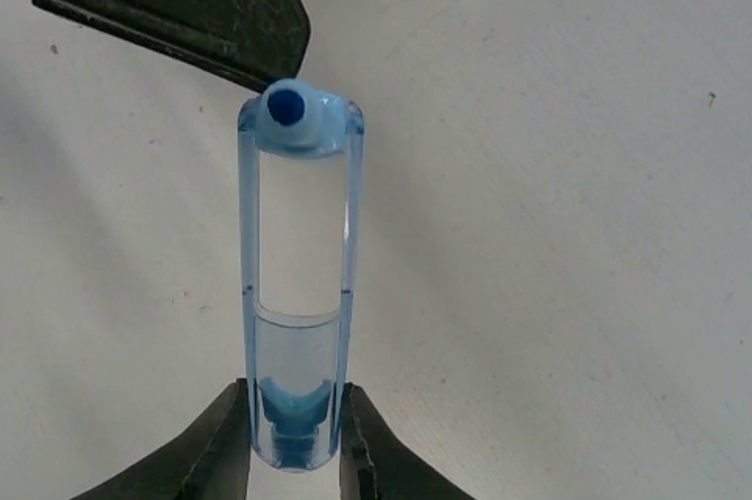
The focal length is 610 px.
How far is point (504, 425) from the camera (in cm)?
32.9
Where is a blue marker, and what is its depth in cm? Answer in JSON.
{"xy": [296, 353], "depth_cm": 13.5}
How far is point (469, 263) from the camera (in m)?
0.349
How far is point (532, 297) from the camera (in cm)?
34.4
